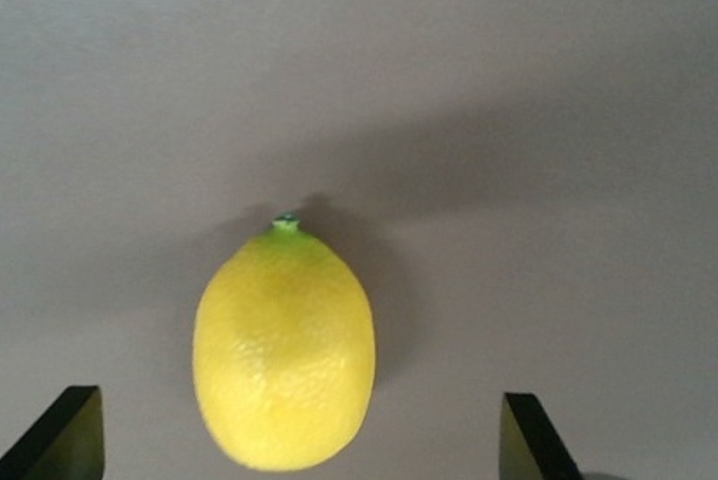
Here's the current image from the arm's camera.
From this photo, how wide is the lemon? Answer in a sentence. The breadth of the lemon is about 0.059 m.
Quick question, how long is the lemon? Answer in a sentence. In real life, the lemon is about 0.084 m long.
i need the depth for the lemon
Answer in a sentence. The lemon lies at roughly 0.202 m from the camera.
